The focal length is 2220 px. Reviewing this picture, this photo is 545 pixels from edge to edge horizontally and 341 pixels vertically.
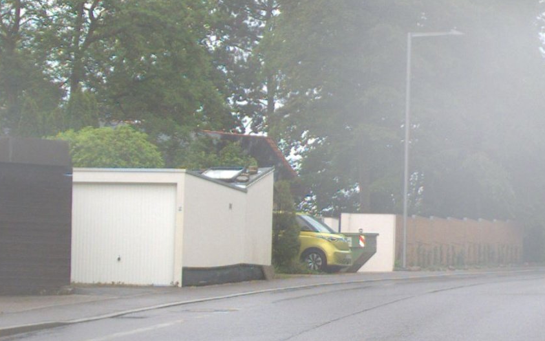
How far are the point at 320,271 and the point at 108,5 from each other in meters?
20.5

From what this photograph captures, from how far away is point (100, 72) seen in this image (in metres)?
76.9

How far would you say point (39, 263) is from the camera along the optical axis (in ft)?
139

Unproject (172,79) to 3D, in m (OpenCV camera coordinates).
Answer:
(-3.54, -3.18, 78.34)

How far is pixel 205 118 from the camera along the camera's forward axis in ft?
257

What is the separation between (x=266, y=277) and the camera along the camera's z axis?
54.6 m

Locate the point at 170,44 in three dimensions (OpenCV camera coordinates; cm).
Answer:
(-345, -421, 7503)

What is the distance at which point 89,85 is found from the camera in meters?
77.2

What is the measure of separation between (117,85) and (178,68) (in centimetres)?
231

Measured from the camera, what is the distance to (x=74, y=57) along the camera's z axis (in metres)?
75.0

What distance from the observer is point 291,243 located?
2555 inches

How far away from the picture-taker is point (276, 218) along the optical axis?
5611 centimetres

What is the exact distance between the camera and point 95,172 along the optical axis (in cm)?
4956

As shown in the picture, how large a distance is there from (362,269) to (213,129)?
1092 centimetres

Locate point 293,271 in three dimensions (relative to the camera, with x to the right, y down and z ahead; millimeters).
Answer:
(539, 2594, 57358)
